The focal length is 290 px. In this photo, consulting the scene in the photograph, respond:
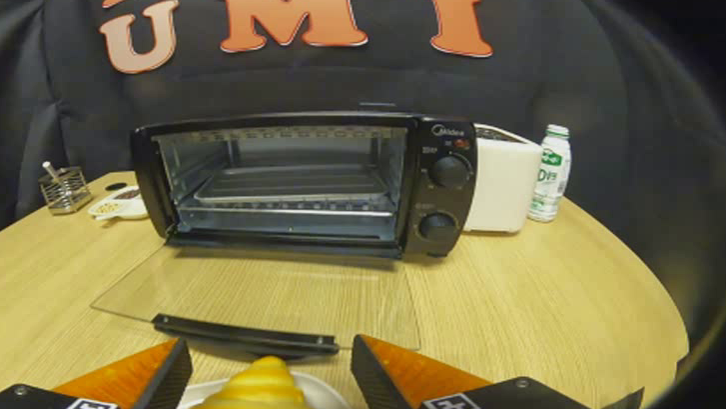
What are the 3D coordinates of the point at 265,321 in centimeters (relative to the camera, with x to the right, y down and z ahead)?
(-10.2, 12.5, 26.7)

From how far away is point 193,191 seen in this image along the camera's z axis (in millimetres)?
373

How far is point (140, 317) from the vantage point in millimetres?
225

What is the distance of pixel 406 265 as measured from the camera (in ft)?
1.306

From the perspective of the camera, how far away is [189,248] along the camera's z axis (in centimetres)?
34.8

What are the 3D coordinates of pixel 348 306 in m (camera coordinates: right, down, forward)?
(-0.014, 0.115, 0.309)

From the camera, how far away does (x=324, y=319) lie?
0.286 m

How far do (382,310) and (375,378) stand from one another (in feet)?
0.687

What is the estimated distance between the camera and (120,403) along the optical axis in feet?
0.151

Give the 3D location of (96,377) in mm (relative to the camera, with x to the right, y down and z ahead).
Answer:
(-96, 67, 52)

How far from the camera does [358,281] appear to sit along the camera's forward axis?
350mm

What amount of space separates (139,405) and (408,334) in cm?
28.3

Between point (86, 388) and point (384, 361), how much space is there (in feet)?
0.429

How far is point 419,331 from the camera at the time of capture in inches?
11.67

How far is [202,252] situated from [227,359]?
194 millimetres

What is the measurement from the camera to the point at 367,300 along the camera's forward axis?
0.323 meters

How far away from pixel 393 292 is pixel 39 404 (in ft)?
1.171
